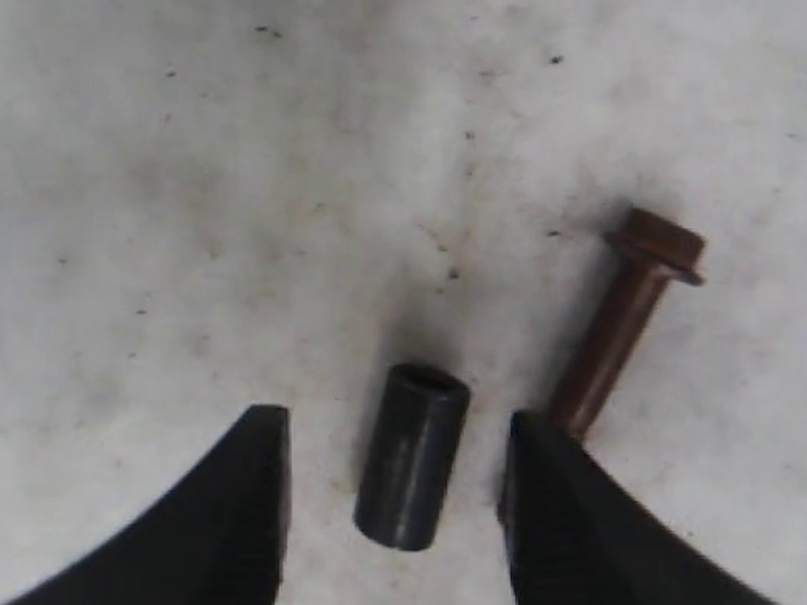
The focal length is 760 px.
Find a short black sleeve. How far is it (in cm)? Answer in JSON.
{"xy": [413, 452], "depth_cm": 15.6}
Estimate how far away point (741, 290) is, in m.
0.166
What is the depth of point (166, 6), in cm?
16.0
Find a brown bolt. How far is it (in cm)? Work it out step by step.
Position in the image: (626, 320)
Edges: (554, 389), (679, 225)
Span in the image = √((679 − 554)² + (389 − 225)²) = 206 px
Physical span ≈ 4.5 cm
Depth = focal length × physical span ÷ span in the image = 760 × 4.5 ÷ 206 = 16.6 cm
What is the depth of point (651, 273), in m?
0.153
